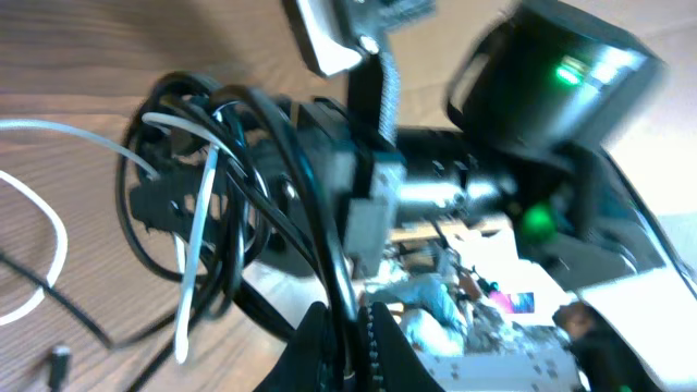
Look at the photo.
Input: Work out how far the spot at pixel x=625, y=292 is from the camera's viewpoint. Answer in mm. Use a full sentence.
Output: Along the camera's viewing axis, the spot at pixel x=625, y=292 is 220 mm out.
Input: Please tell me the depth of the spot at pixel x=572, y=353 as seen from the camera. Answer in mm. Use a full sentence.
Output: The camera sees the spot at pixel x=572, y=353 at a depth of 368 mm.
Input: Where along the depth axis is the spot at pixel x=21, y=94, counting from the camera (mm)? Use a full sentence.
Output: The photo places the spot at pixel x=21, y=94 at a depth of 240 mm.
